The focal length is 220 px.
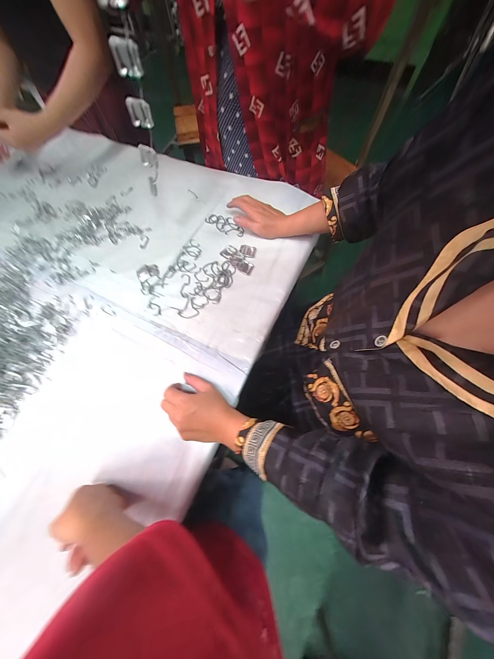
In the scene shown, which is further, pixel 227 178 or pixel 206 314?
pixel 227 178

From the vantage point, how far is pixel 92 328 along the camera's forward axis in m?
0.44

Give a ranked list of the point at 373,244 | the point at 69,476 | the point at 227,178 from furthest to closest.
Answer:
the point at 227,178, the point at 69,476, the point at 373,244

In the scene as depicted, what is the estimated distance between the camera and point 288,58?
38.2 cm

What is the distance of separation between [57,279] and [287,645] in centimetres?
147.7

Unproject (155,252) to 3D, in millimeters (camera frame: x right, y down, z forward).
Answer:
(-211, -176, 500)

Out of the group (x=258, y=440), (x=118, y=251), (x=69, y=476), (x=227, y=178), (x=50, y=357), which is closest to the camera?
(x=258, y=440)

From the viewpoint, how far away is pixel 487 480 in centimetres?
13.3

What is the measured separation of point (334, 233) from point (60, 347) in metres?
0.58

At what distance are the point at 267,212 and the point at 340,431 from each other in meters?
0.45

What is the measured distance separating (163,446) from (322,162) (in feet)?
2.46

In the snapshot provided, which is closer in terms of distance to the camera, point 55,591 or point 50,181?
point 55,591

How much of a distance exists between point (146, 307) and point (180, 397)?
221mm

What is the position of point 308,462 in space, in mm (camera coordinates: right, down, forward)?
(70, 152, 251)

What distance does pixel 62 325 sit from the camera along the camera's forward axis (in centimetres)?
44.4

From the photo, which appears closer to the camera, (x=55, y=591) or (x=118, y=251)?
(x=55, y=591)

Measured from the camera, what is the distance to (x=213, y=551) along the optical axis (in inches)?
11.65

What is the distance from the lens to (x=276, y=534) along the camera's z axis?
40.17 inches

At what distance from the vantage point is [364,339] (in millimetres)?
252

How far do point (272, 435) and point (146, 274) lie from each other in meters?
0.41

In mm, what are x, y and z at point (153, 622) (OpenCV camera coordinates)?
(-45, 141, 105)

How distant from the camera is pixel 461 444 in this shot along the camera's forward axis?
0.513 ft

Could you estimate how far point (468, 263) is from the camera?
160mm
